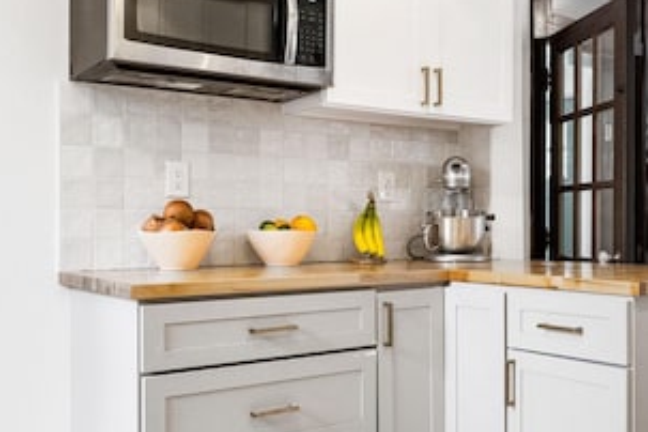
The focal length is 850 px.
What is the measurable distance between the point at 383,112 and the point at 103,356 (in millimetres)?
1213

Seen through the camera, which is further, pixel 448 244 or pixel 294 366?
pixel 448 244

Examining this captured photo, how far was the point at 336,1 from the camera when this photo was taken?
2756 millimetres

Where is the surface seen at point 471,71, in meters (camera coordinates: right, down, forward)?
(0.54, -0.52, 3.08)

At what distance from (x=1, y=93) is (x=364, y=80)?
3.56ft

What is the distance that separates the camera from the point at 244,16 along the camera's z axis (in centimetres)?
256

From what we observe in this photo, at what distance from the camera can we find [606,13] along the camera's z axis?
355 cm

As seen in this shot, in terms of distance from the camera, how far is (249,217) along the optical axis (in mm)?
2903

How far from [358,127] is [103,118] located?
95 cm

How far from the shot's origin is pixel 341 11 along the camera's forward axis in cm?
277

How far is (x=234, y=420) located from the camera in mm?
2243

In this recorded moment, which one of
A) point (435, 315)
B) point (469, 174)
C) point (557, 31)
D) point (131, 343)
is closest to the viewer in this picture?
point (131, 343)

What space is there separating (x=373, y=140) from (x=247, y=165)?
55cm

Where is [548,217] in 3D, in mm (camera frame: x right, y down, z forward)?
(999, 4, 3716)

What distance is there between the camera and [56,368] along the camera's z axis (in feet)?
8.43

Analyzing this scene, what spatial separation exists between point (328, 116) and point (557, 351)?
1.23 metres

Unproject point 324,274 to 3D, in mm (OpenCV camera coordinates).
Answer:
(3, 164, 2384)

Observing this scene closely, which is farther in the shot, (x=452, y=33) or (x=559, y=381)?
(x=452, y=33)

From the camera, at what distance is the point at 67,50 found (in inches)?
102

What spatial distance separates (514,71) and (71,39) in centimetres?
159

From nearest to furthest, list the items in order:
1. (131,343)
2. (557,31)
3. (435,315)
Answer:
(131,343), (435,315), (557,31)

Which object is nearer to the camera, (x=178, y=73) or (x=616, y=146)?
(x=178, y=73)

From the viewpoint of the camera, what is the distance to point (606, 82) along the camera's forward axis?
3.67 meters
